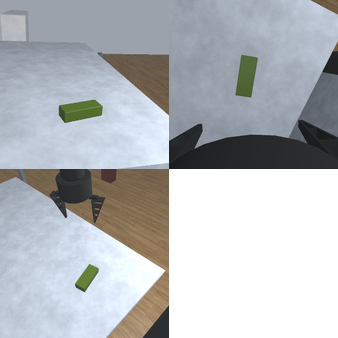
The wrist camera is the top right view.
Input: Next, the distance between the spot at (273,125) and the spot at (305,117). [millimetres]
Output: 678 mm
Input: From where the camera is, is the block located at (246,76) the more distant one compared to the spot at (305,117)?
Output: nope
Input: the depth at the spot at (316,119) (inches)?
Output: 35.6 in
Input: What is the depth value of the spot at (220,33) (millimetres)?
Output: 384 mm
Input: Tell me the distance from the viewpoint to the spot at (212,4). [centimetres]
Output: 37.1 cm
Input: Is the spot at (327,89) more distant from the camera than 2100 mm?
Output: nope
